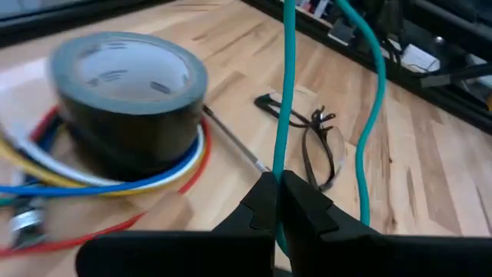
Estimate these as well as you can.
The width of the spool located at x=131, y=79 is 3.9 in.
